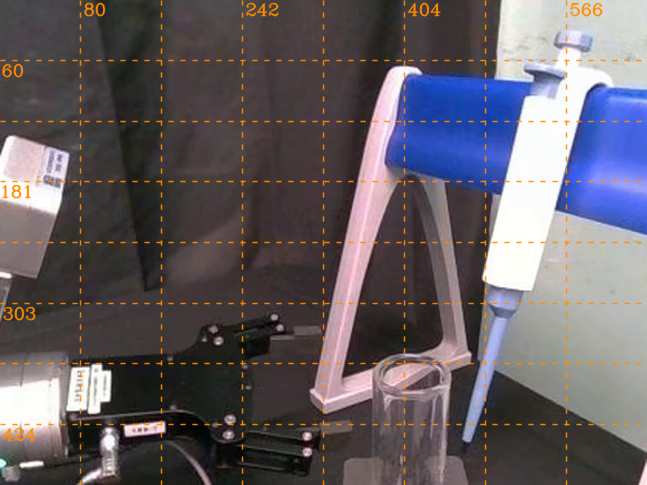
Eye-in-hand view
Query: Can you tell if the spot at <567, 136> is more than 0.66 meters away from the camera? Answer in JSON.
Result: {"estimate": false}
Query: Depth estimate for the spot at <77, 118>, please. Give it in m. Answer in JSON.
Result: {"estimate_m": 0.674}
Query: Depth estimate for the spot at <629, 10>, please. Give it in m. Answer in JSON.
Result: {"estimate_m": 0.701}
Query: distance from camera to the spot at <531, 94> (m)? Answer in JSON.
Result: {"estimate_m": 0.322}
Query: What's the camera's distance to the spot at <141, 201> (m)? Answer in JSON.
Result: {"estimate_m": 0.739}
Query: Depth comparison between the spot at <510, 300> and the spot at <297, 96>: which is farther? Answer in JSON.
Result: {"estimate": "spot at <297, 96>"}
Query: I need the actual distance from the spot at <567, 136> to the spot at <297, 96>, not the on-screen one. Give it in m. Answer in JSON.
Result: {"estimate_m": 0.515}
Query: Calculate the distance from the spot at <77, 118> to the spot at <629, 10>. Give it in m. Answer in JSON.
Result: {"estimate_m": 0.633}
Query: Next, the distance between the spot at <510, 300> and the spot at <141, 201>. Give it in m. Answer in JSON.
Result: {"estimate_m": 0.520}
